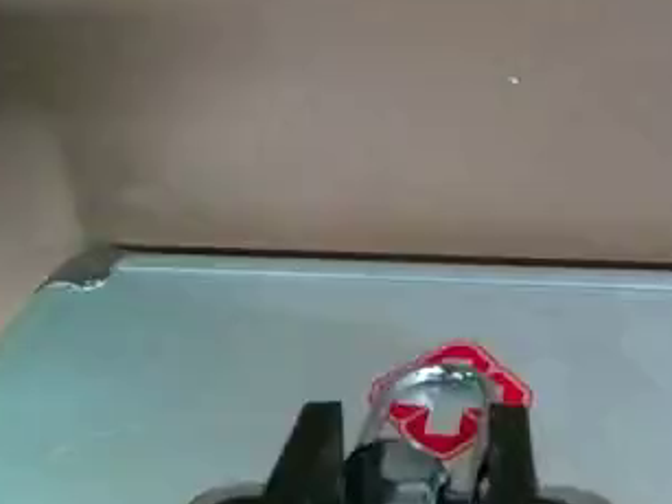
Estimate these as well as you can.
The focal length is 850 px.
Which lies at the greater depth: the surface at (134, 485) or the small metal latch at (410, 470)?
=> The surface at (134, 485)
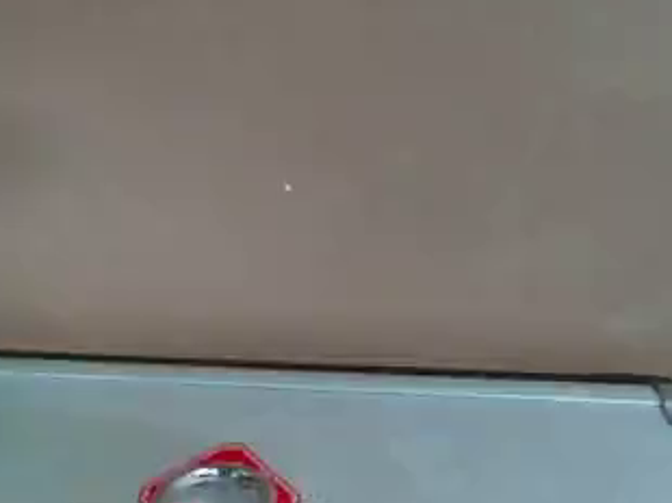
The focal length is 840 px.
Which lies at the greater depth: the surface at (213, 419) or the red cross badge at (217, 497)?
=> The surface at (213, 419)
